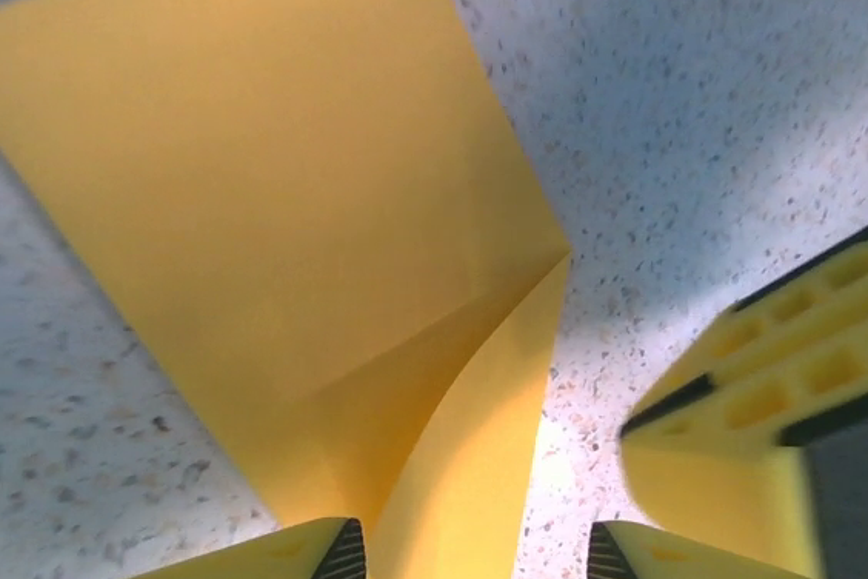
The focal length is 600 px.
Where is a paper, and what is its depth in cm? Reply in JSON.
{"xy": [271, 150], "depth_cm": 12.7}
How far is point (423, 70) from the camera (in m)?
0.14
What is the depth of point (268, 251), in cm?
12.7
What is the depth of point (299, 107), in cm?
12.9
